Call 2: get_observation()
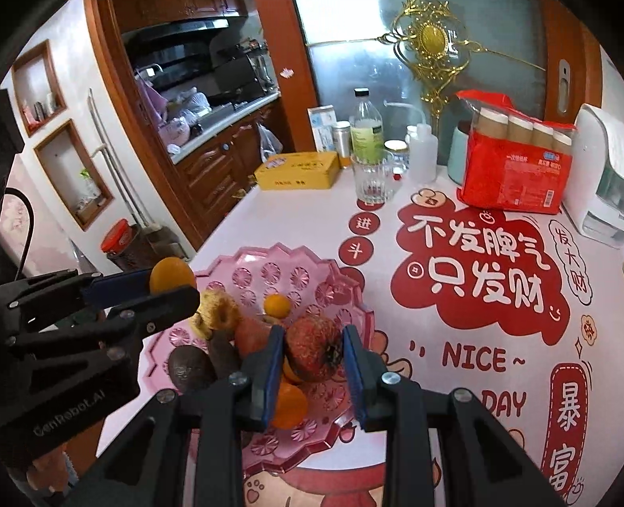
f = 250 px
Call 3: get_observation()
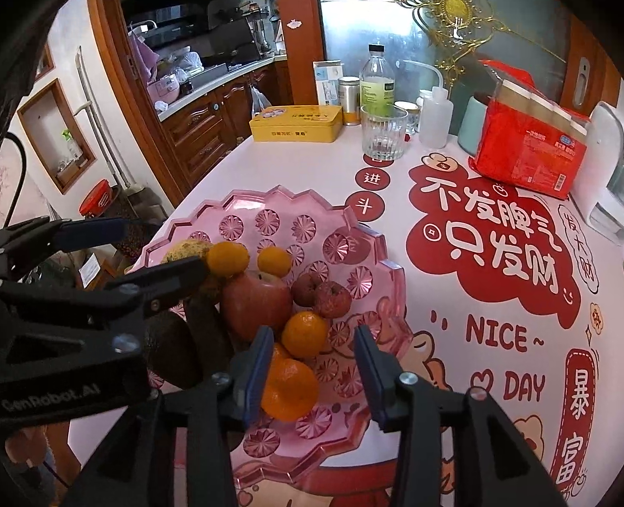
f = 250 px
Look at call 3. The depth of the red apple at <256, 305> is 189 millimeters.
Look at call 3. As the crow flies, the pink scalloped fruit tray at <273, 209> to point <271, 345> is 179 millimeters.
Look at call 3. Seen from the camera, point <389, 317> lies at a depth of 167 millimeters.
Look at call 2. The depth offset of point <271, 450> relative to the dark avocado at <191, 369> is -52 millimeters.
